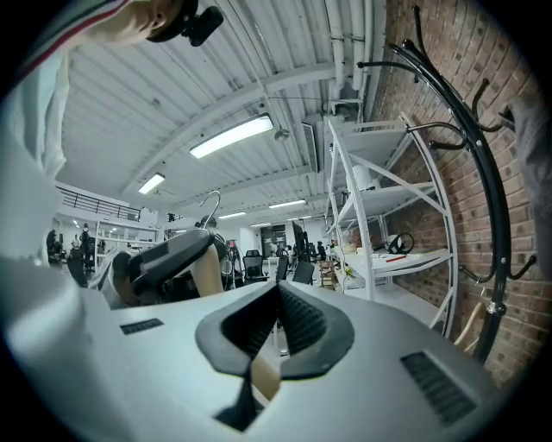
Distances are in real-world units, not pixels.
What's the length of the vector from the spot at pixel 304,116 to the spot at pixel 394,224?
=> 6.1 feet
Tell me the distance between the camera and the spot at pixel 304,116.
=> 5.2 feet
Would the spot at pixel 264,252 be farther from the viewpoint than the spot at pixel 182,172? Answer yes or no.
=> yes
Let me know the depth of the spot at pixel 160,218.
=> 12.2 feet
How far is the spot at pixel 182,172 to the spot at pixel 347,212?
=> 10.9 feet
Camera distance of the spot at pixel 277,147?
=> 7.3 feet
